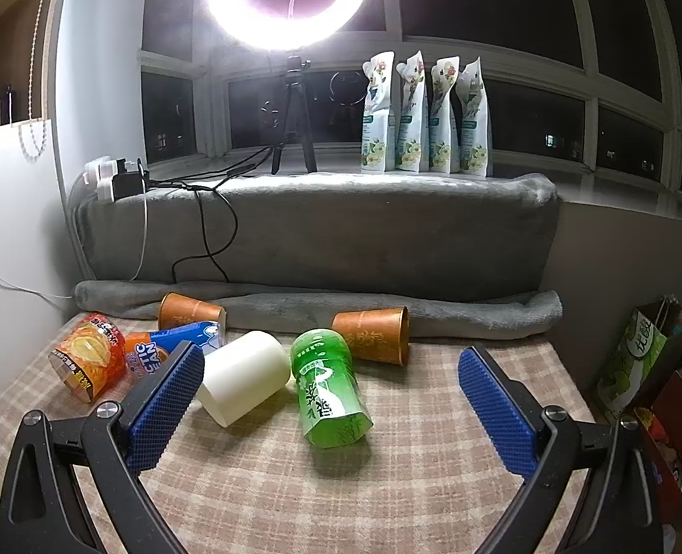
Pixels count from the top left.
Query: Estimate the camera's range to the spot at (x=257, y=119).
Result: 1064mm
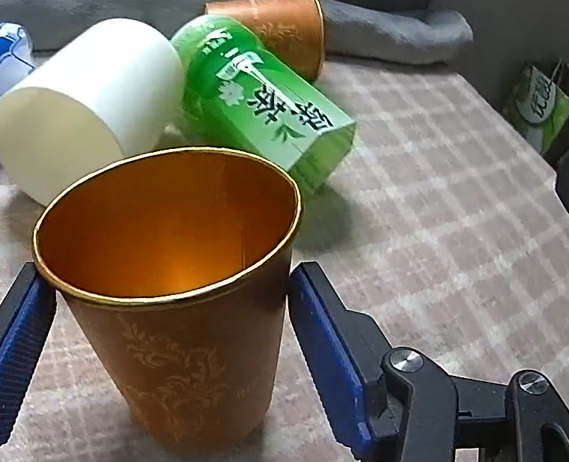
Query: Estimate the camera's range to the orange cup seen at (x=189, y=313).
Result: 94mm
